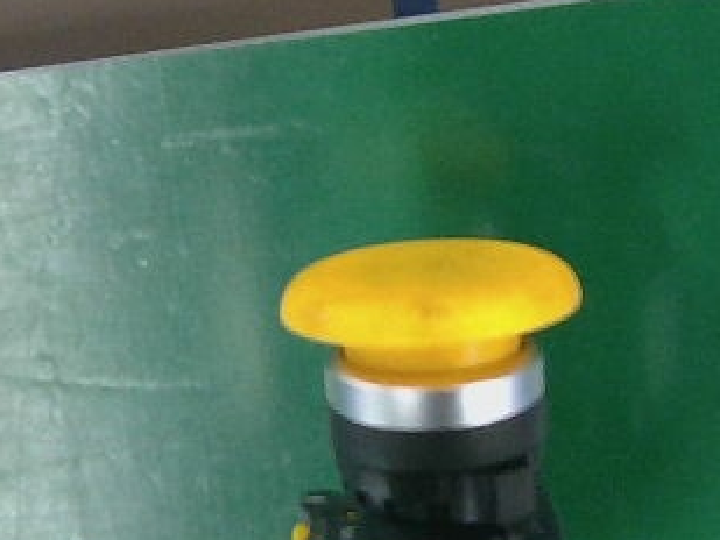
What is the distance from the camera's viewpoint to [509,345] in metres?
0.15

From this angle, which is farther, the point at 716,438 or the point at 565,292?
the point at 716,438

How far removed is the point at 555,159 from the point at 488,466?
63 millimetres

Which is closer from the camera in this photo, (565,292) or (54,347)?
(565,292)

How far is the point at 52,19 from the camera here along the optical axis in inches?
9.92

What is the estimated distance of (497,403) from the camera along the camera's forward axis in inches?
5.61

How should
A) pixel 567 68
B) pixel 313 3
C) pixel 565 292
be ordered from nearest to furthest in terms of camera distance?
1. pixel 565 292
2. pixel 567 68
3. pixel 313 3

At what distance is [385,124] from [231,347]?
1.90 inches

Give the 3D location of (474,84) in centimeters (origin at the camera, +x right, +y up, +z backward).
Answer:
(1.9, 3.1, -18.2)

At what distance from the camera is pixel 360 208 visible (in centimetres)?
18.8

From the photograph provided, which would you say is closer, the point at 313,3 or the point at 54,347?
the point at 54,347

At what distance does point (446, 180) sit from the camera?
0.611 feet

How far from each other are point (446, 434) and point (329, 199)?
60 millimetres

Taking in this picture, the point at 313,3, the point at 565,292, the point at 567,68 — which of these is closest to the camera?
the point at 565,292

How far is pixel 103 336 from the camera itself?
195 millimetres

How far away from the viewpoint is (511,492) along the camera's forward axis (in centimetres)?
14.7

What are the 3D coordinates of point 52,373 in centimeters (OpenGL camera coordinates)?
(-5.6, -1.9, -19.6)

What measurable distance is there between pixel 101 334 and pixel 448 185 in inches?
2.65

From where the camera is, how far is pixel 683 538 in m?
0.20

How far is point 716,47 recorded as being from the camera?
0.18 m

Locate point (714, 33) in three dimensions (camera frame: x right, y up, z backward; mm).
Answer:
(58, 39, -178)

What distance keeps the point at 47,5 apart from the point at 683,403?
166 mm

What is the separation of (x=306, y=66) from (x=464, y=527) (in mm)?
82
